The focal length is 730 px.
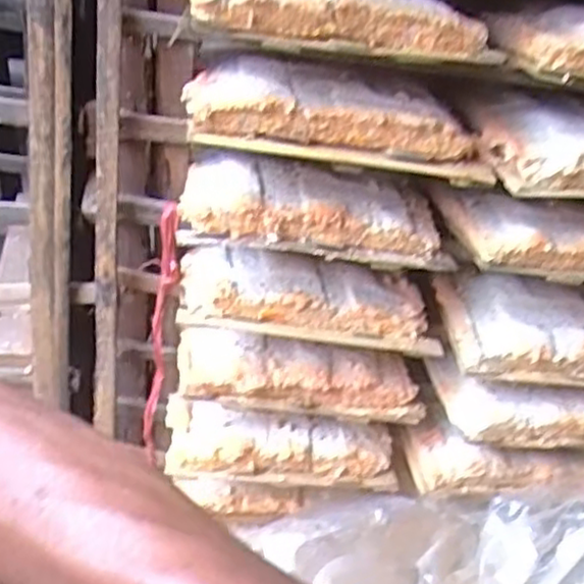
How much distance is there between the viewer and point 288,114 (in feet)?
1.793

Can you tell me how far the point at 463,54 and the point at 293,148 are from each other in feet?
0.462

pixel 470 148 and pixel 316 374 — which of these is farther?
pixel 316 374

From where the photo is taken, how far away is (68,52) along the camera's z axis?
0.612 m

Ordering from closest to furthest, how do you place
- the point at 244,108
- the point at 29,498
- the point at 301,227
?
the point at 29,498, the point at 244,108, the point at 301,227

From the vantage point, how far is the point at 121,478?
0.848 ft

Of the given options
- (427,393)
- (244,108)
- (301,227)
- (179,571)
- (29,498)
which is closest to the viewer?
(179,571)

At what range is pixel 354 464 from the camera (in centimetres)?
71.0

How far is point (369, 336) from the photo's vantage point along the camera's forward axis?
649 mm

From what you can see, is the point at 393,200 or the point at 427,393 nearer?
the point at 393,200

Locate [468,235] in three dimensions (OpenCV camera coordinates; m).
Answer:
(0.150, -0.048, 0.622)

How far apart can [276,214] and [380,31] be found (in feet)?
0.533

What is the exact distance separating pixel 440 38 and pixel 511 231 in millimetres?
173

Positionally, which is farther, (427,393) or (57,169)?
(427,393)

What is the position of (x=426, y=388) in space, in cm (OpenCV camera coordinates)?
(13.9, 10.0, 76.2)

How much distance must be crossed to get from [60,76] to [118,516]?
1.488ft

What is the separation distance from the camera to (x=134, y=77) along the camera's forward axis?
60.0 centimetres

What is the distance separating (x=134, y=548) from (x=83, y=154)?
489mm

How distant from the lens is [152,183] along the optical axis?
2.206 feet

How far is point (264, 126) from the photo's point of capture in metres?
0.555

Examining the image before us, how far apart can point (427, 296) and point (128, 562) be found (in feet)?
1.719

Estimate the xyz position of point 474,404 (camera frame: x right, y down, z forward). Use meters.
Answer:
(0.171, 0.105, 0.691)

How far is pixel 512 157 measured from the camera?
563 mm
